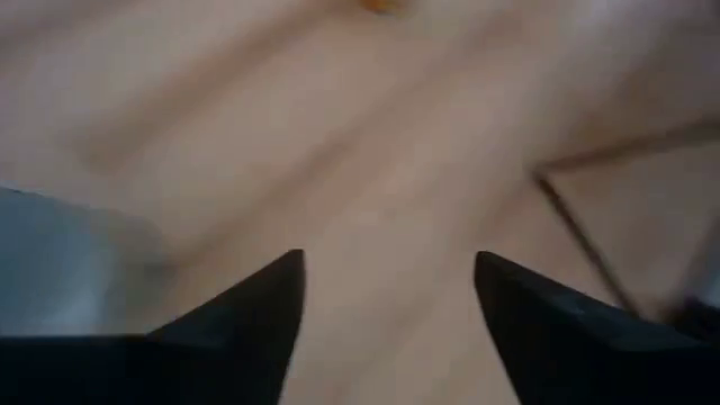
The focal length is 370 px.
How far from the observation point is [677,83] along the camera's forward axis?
1.331 feet

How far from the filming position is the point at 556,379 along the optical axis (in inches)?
2.75

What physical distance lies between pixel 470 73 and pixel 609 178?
18.0cm

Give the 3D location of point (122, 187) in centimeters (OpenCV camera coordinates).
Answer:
(-13.8, -1.1, 20.6)

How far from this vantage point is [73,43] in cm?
20.3

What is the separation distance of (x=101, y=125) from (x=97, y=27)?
0.189 ft

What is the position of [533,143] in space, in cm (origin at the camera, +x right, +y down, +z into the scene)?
(15.2, -5.6, 32.2)

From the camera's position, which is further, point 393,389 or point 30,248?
point 393,389

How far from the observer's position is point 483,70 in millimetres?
308

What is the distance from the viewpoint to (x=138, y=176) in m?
0.210

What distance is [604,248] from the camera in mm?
343

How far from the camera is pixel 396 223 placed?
0.267 meters

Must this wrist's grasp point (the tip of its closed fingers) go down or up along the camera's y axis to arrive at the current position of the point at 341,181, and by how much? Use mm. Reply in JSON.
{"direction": "up", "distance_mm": 36}

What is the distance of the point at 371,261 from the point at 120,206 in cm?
15.8

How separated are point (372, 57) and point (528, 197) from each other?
0.577 ft

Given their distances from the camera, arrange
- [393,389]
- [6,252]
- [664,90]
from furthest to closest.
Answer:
[664,90] > [393,389] > [6,252]

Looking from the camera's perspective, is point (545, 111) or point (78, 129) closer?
point (78, 129)

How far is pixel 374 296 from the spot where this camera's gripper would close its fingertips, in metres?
0.154

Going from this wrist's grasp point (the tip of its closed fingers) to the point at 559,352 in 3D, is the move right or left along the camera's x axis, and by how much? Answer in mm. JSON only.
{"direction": "right", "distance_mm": 27}

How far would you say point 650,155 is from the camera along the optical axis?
1.243 feet

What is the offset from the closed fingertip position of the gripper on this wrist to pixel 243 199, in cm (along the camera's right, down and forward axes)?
(-8.5, -2.3, 12.0)

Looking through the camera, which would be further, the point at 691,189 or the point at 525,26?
the point at 691,189

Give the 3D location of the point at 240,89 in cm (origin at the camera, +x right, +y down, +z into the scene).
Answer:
(-7.9, -7.6, 23.4)

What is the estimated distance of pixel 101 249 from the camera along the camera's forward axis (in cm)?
20.0

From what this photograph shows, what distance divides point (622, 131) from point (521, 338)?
0.380 meters

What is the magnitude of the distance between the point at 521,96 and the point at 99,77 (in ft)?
1.031

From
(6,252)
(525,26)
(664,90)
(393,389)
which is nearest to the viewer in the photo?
(6,252)
